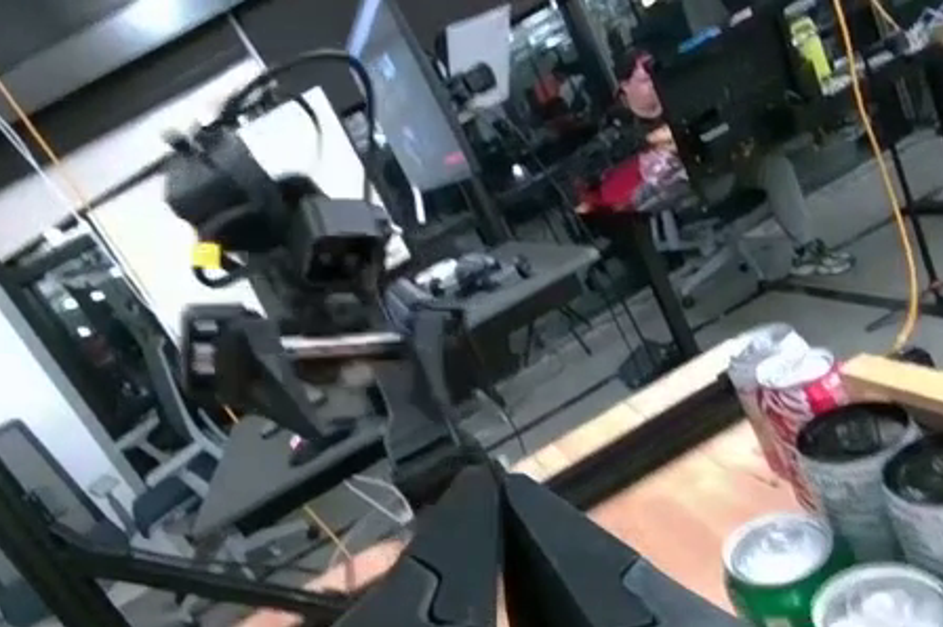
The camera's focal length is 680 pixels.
To grasp the silver lid at (x=777, y=548), the gripper must open about 2 inches.
The depth of the red cola can at (x=800, y=388) is 19 inches.
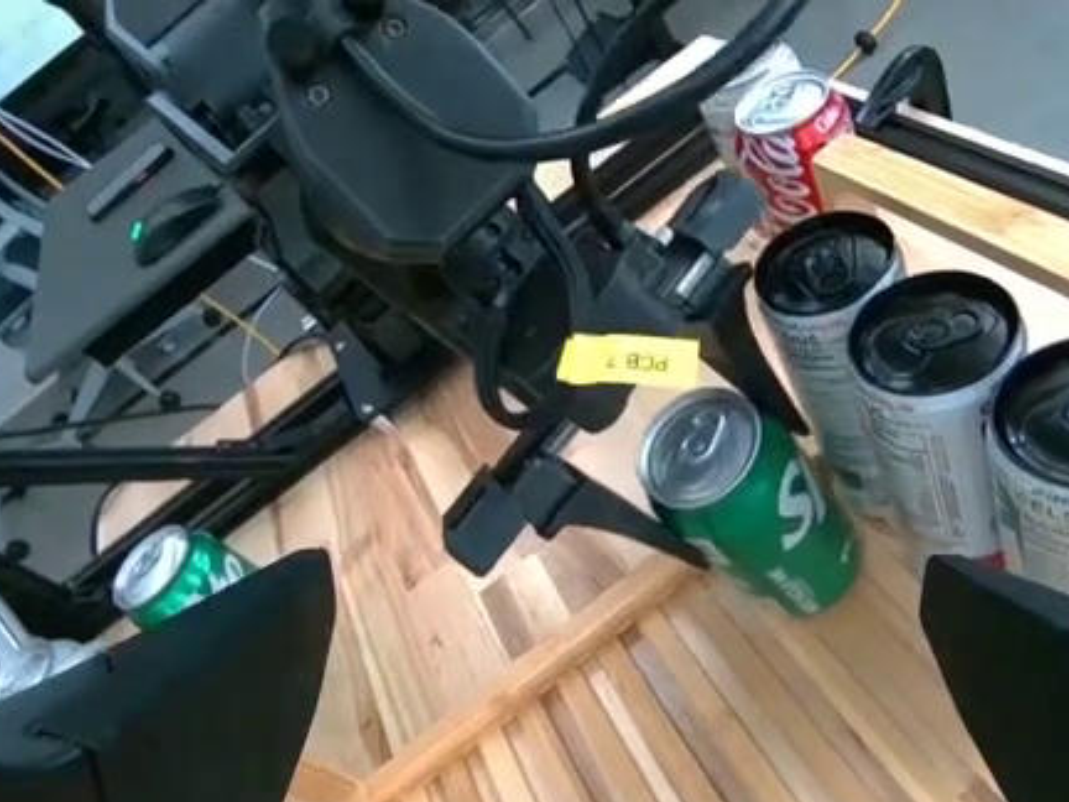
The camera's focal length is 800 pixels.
To grasp the green aluminium soda can at (x=736, y=493), the gripper must open about 2 inches.
The depth of the dark-topped can at (x=939, y=330) is 10 inches.
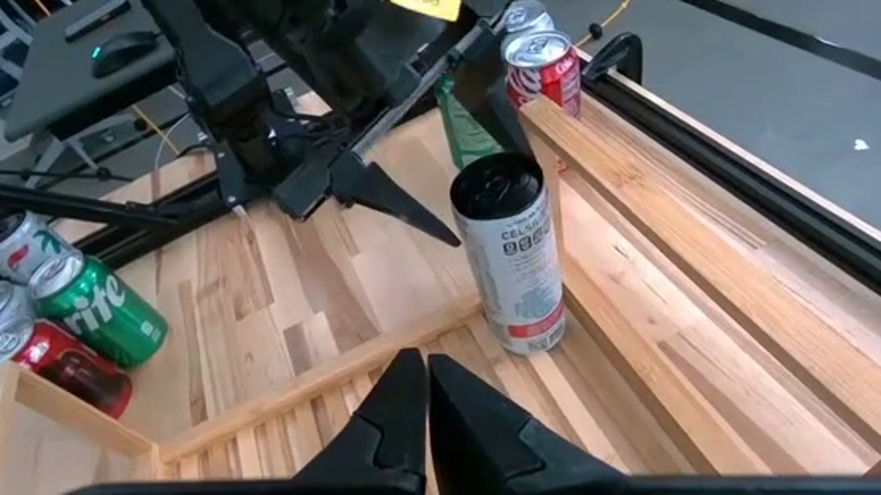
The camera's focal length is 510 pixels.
The depth of the green can at (x=80, y=292) is 18 inches.
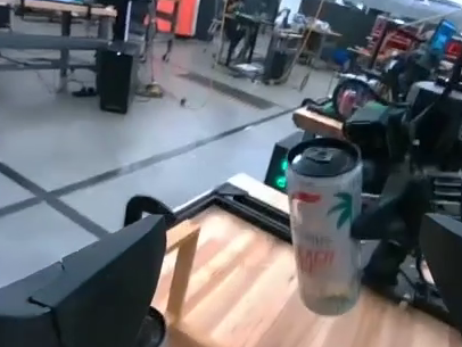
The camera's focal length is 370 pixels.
The depth of the can at (x=324, y=158) is 11 inches.
